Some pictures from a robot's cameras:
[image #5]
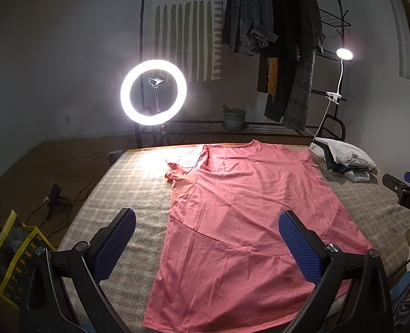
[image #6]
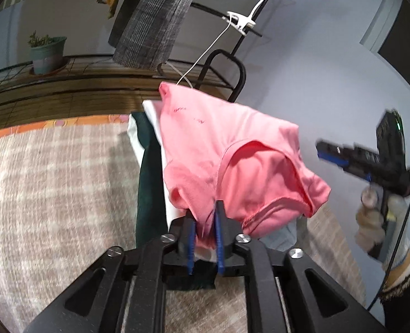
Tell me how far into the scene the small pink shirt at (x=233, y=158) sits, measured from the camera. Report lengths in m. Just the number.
0.169
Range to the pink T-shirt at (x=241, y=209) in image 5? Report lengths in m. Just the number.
0.380
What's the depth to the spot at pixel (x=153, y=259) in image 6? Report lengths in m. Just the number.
0.065
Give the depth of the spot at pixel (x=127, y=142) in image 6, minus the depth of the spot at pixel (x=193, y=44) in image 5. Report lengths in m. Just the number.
-0.529
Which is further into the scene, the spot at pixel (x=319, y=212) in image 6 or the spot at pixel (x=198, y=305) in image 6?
spot at pixel (x=319, y=212) in image 6
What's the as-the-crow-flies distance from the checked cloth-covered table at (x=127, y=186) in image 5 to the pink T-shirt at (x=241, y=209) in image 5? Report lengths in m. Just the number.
0.341
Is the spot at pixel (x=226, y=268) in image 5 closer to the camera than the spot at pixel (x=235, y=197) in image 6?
No
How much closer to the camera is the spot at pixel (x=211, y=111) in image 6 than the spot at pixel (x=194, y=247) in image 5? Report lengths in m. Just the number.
0.106
